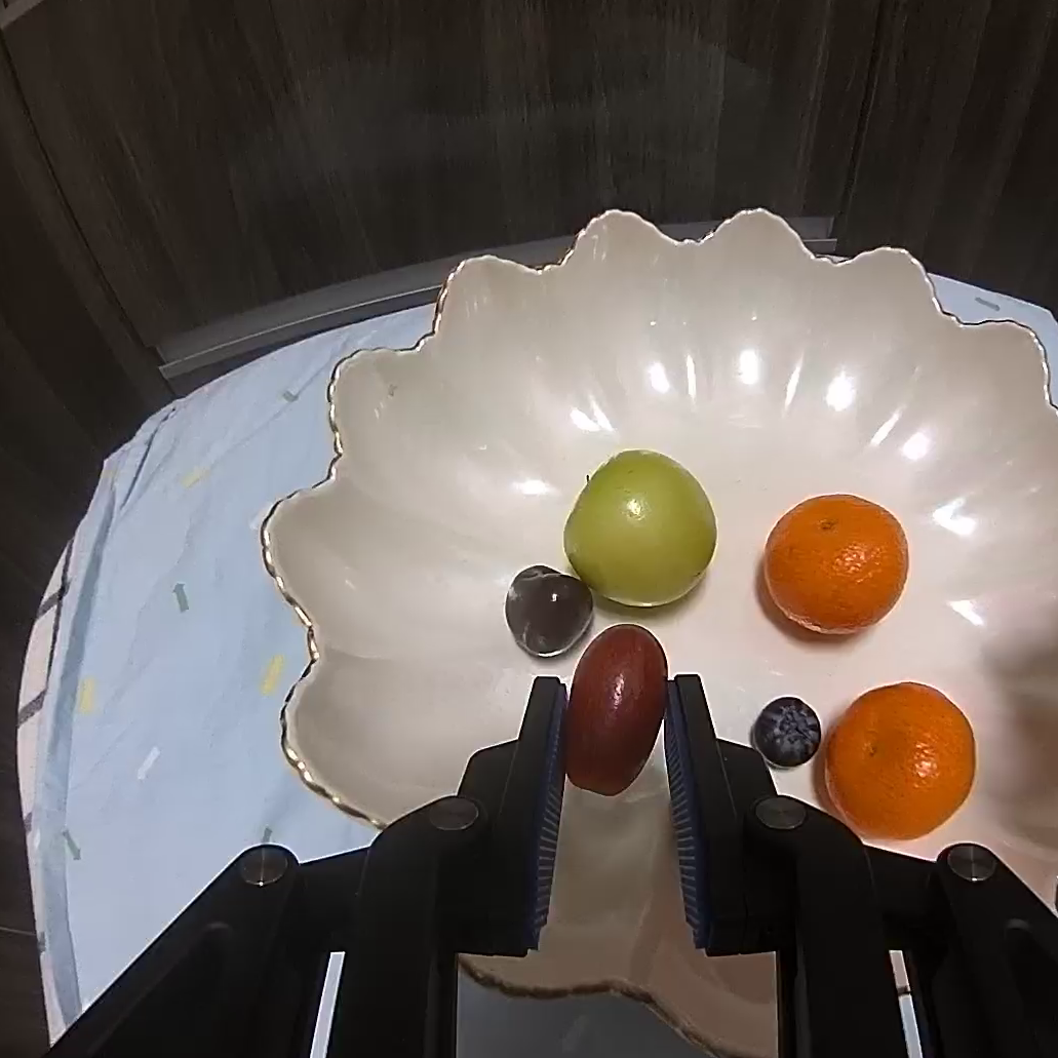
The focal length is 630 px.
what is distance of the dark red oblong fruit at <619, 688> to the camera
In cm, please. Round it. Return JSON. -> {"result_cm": 11}
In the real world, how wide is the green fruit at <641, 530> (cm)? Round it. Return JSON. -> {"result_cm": 5}
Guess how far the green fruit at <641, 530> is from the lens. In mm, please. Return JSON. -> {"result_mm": 184}
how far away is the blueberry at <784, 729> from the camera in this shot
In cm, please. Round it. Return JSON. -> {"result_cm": 18}
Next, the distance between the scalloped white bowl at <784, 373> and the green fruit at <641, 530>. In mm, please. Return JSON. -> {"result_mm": 118}
